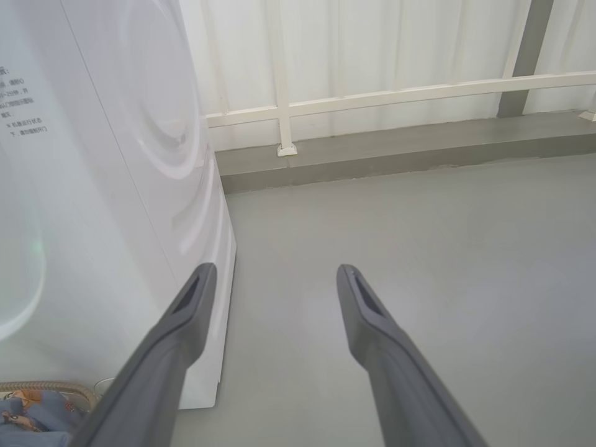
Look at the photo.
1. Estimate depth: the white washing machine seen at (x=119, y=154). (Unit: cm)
roughly 27.9 centimetres
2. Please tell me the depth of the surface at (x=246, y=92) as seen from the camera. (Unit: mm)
roughly 1076 millimetres
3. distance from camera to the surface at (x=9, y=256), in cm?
roughly 28.7 centimetres
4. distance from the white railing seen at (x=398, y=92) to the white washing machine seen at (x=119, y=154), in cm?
roughly 105.6 centimetres
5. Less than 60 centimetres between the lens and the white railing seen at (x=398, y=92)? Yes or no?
no
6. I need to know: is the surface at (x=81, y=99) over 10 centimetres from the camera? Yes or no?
yes
